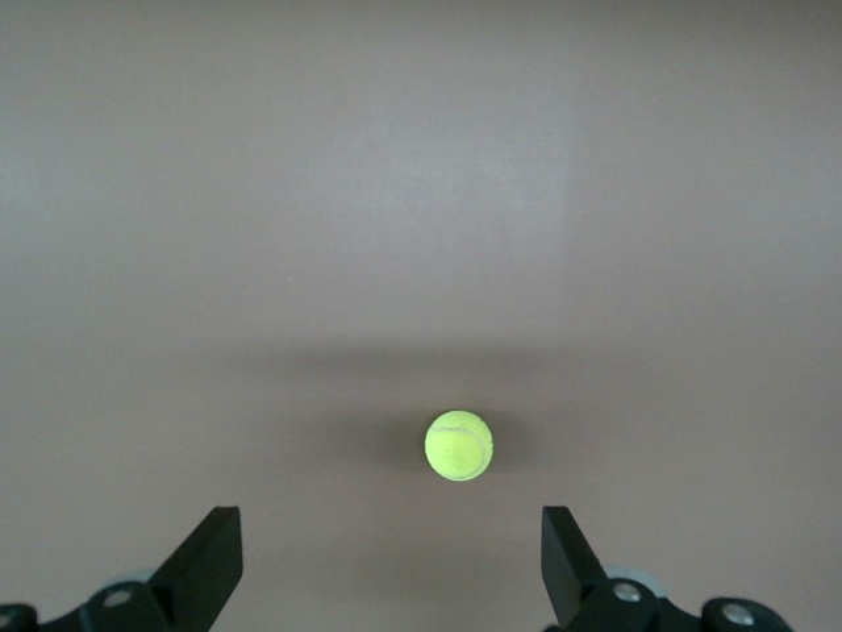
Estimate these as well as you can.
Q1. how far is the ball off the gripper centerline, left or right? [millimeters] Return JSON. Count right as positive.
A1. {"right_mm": 43}

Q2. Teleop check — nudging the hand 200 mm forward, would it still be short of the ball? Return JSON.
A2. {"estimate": true}

